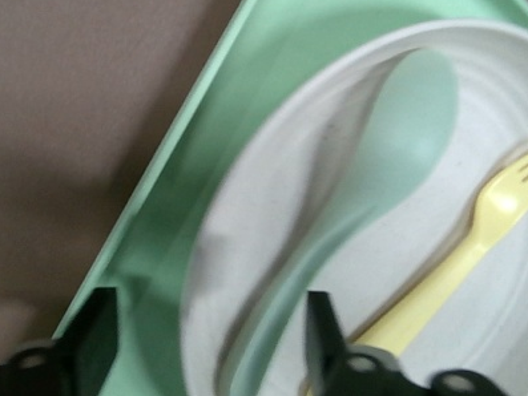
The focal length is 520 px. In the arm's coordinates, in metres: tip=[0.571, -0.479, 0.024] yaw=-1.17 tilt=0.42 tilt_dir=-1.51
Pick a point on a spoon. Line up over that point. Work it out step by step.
Spoon: at (400, 122)
Spot straight below the gripper: (203, 322)
Offset right in the image: about 0.068 m
Offset up in the image: about 0.063 m
Image right, in the arm's axes = (cos(yaw), sin(yaw)) = (cos(-1.17), sin(-1.17)) = (0.390, -0.921)
Image up, in the arm's axes = (-sin(yaw), cos(yaw)) = (0.921, 0.390)
Move = offset right * image right + offset up * image up = 0.068 * (0.390, -0.921) + 0.063 * (0.921, 0.390) = (0.085, -0.038) m
New position = tip + move = (0.571, -0.479) + (0.085, -0.038) = (0.656, -0.517) m
Length of the move = sqrt(0.085^2 + (-0.038)^2) = 0.093 m
Lined up before moving (within 0.02 m)? 0.093 >= 0.02, so no
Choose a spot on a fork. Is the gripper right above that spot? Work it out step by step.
Fork: at (479, 235)
Spot straight below the gripper: (203, 322)
Offset right in the image: about 0.123 m
Offset up in the image: about 0.008 m
Image right, in the arm's axes = (cos(yaw), sin(yaw)) = (cos(-1.17), sin(-1.17)) = (0.390, -0.921)
Image up, in the arm's axes = (-sin(yaw), cos(yaw)) = (0.921, 0.390)
Move = offset right * image right + offset up * image up = 0.123 * (0.390, -0.921) + 0.008 * (0.921, 0.390) = (0.055, -0.110) m
New position = tip + move = (0.571, -0.479) + (0.055, -0.110) = (0.626, -0.589) m
Length of the move = sqrt(0.055^2 + (-0.110)^2) = 0.123 m
Lined up (within 0.02 m)? 0.123 >= 0.02, so no
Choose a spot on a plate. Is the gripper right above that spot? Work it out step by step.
Plate: at (426, 201)
Spot straight below the gripper: (203, 322)
Offset right in the image: about 0.097 m
Offset up in the image: about 0.026 m
Image right, in the arm's axes = (cos(yaw), sin(yaw)) = (cos(-1.17), sin(-1.17)) = (0.390, -0.921)
Image up, in the arm's axes = (-sin(yaw), cos(yaw)) = (0.921, 0.390)
Move = offset right * image right + offset up * image up = 0.097 * (0.390, -0.921) + 0.026 * (0.921, 0.390) = (0.062, -0.079) m
New position = tip + move = (0.571, -0.479) + (0.062, -0.079) = (0.633, -0.558) m
Length of the move = sqrt(0.062^2 + (-0.079)^2) = 0.100 m
Lined up (within 0.02 m)? 0.100 >= 0.02, so no
